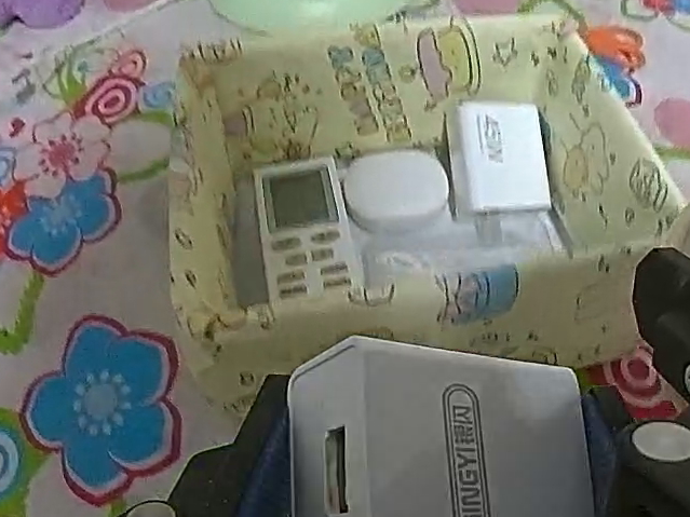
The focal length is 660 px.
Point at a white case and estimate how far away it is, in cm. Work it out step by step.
Location: (393, 194)
Endpoints: (345, 197), (449, 184)
Apparent size = √((449 - 345)² + (197 - 184)²) = 105 px
True size ≈ 5.5 cm
Distance = focal length × true size / apparent size = 660 × 5.5 / 105 = 34.6 cm
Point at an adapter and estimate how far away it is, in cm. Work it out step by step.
Location: (498, 159)
Endpoints: (493, 101), (503, 214)
Apparent size = √((503 - 493)² + (214 - 101)²) = 113 px
True size ≈ 5.9 cm
Distance = focal length × true size / apparent size = 660 × 5.9 / 113 = 34.5 cm
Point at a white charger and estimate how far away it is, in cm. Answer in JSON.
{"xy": [434, 477], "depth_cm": 8.8}
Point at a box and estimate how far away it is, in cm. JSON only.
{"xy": [429, 320], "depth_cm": 22.2}
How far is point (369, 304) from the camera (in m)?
0.21
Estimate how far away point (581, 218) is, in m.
0.33
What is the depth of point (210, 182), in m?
0.28
